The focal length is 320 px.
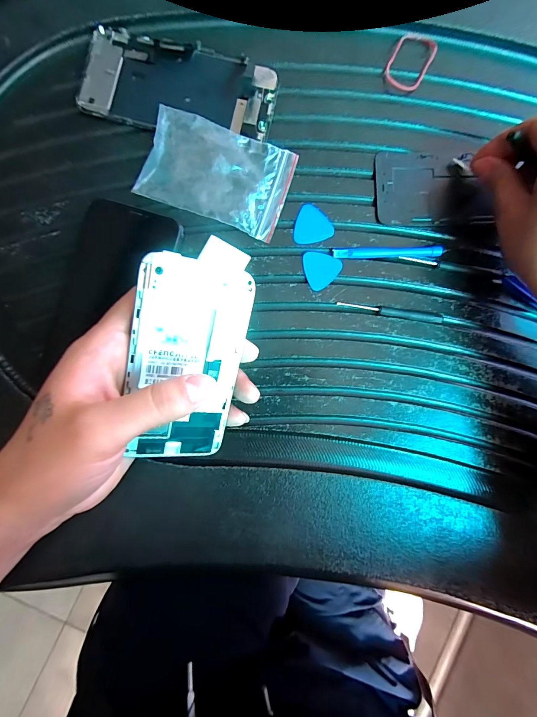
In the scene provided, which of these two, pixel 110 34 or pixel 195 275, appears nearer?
pixel 195 275

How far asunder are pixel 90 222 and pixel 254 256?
0.412 ft

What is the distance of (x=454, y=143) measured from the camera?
0.259 m

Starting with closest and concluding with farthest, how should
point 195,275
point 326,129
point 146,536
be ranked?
point 195,275 < point 146,536 < point 326,129

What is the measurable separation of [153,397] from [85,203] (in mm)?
186

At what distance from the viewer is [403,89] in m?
0.261

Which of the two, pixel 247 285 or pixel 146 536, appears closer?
pixel 247 285

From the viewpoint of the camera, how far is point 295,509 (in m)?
0.237

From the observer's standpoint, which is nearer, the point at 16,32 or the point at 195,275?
the point at 195,275

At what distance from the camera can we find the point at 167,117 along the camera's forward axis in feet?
0.783

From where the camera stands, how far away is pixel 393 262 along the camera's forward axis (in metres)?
0.253

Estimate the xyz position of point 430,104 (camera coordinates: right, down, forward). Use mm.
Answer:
(131, -206, 262)

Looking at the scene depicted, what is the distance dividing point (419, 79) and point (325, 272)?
17.7cm

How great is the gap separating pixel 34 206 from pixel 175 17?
188mm

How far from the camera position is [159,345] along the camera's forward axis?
177 millimetres

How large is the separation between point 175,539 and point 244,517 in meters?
0.052

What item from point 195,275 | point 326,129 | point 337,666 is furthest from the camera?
point 337,666

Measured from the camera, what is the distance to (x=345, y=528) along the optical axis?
0.237 metres

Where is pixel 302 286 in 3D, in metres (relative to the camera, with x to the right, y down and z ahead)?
(0.026, -0.055, 0.250)

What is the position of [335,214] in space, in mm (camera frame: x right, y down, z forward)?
(53, -113, 254)

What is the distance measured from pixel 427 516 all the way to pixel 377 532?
0.039 m

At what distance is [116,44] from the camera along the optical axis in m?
0.254

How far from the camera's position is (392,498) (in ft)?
0.792
